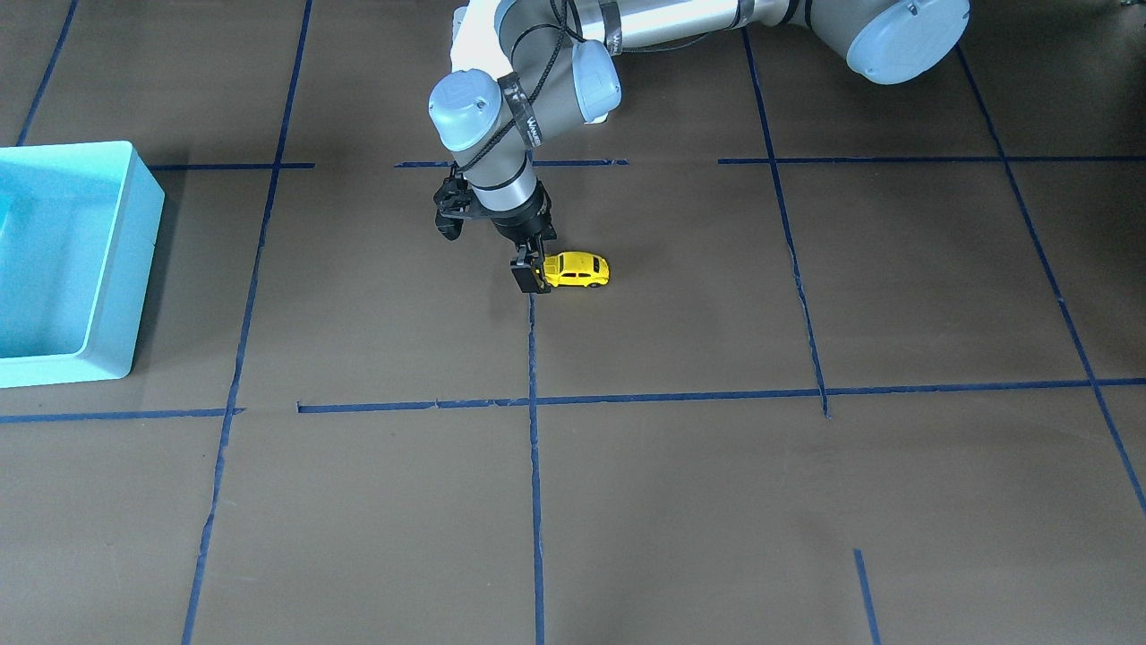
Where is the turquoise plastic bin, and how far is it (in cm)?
(81, 223), 91.0 cm
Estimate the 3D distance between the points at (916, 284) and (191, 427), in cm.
104.0
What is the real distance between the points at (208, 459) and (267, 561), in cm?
15.4
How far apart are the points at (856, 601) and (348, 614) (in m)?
0.604
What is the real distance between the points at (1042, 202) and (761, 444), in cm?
66.2
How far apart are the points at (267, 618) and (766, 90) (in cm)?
108.0
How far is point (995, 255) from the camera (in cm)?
96.4
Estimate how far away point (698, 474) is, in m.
0.805
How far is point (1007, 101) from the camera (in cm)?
109.2
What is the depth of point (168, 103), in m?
1.011
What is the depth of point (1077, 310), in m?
0.927
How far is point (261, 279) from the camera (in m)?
0.888
